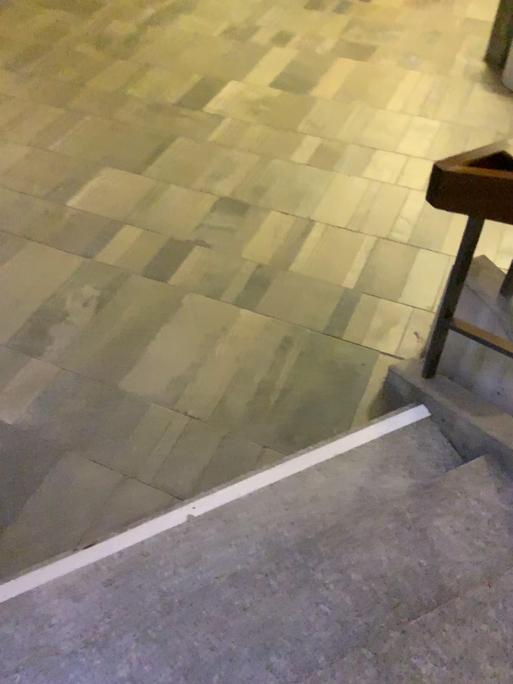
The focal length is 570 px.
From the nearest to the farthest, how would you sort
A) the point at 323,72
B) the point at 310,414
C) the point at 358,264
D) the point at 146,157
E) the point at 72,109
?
the point at 310,414 → the point at 358,264 → the point at 146,157 → the point at 72,109 → the point at 323,72

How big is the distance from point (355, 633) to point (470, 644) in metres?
0.26

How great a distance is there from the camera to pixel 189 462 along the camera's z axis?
203 centimetres

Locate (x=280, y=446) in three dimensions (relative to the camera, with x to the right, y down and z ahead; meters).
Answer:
(0.09, 0.41, 2.07)

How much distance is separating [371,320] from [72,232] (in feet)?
5.14

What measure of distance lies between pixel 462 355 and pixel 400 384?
0.86 feet

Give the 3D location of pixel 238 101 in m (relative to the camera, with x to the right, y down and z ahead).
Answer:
(-0.12, -1.53, 3.71)

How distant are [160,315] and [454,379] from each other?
4.10 ft

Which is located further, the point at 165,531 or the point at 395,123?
the point at 395,123

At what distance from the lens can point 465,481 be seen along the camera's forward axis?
5.36 feet

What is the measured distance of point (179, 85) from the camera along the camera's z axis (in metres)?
3.88

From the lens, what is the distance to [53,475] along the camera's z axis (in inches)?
78.7

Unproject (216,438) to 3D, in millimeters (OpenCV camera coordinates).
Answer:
(-144, 382, 2094)

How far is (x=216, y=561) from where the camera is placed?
1620 mm

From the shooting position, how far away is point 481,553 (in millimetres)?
1485

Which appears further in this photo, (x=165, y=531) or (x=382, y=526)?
(x=165, y=531)

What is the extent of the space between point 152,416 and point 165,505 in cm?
37

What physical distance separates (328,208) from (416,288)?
694 mm

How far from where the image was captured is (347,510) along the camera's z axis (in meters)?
1.71

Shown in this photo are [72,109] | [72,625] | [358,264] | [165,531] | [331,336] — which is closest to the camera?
[72,625]

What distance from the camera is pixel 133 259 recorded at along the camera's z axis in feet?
9.00

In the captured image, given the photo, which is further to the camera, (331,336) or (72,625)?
(331,336)

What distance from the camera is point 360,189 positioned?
3064 millimetres
